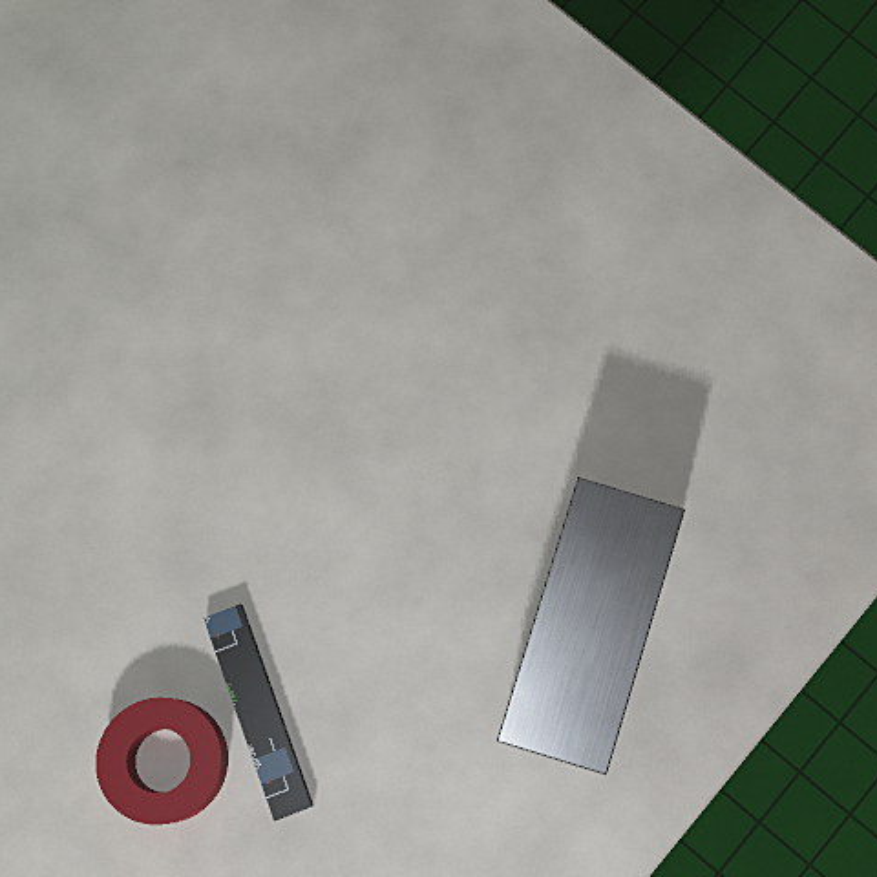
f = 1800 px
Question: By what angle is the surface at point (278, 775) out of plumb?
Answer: 90 degrees

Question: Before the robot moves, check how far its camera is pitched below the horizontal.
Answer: 79 degrees

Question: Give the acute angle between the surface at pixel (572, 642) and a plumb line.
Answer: 90 degrees

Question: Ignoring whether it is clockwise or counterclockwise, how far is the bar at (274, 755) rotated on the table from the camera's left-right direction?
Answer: 70 degrees

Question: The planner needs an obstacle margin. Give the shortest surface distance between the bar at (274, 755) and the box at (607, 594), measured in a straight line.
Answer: 0.100 metres

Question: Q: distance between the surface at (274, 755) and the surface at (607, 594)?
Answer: 0.190 metres

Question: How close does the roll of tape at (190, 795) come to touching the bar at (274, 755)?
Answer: 0.011 metres

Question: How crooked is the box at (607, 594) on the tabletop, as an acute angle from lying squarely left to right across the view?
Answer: 72 degrees

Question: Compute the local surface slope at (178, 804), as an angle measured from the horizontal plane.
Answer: 0 degrees

